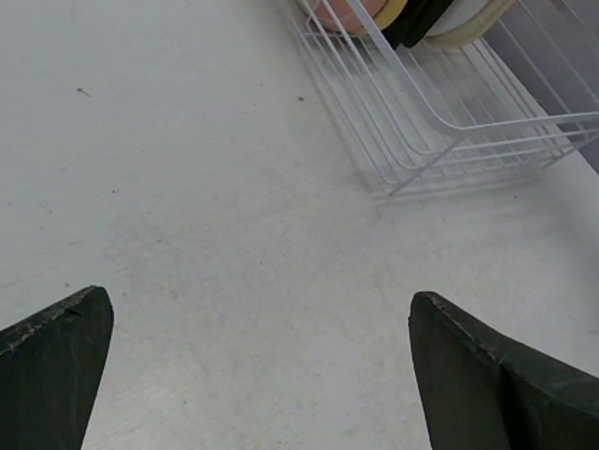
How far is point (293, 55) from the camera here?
577mm

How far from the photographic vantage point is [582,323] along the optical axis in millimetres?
568

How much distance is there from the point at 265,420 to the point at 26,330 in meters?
0.277

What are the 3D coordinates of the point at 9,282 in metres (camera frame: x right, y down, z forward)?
(-0.176, 0.035, 0.330)

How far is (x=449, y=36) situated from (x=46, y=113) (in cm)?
44.0

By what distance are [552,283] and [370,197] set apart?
221 mm

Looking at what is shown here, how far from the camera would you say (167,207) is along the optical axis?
410mm

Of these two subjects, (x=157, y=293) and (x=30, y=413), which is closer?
(x=30, y=413)

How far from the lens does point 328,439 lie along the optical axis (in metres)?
0.374

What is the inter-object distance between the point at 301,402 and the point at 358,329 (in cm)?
8.1

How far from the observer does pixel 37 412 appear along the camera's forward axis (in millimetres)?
104

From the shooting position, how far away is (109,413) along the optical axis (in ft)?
1.043

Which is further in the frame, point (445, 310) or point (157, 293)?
point (157, 293)

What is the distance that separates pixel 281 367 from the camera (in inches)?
15.21

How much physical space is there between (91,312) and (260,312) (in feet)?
0.886

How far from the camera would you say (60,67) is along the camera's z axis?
0.431 meters

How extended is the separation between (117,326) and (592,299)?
49.3 centimetres

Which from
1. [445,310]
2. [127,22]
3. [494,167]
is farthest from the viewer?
[494,167]

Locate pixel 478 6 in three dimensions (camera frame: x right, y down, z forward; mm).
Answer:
(187, -228, 596)

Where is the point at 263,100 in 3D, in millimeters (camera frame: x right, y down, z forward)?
(-34, -114, 520)

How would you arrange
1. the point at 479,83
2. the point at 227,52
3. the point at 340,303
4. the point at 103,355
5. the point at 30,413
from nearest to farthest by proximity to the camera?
1. the point at 30,413
2. the point at 103,355
3. the point at 340,303
4. the point at 227,52
5. the point at 479,83

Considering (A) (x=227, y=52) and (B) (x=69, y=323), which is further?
(A) (x=227, y=52)

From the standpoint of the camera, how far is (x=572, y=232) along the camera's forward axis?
25.51 inches
